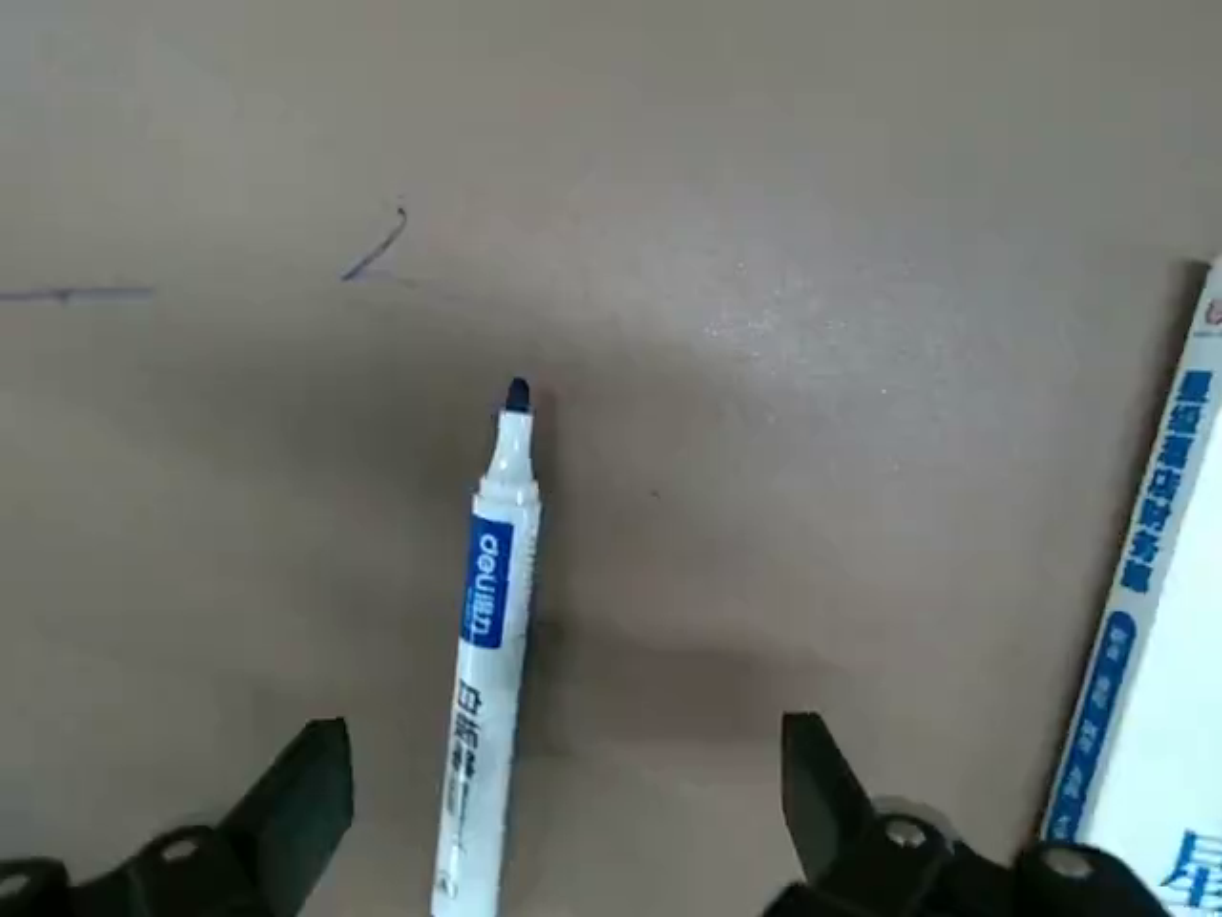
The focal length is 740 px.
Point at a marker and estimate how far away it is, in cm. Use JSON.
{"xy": [506, 507], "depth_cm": 15.8}
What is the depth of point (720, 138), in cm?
15.7
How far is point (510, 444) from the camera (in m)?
0.159
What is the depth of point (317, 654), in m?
0.176
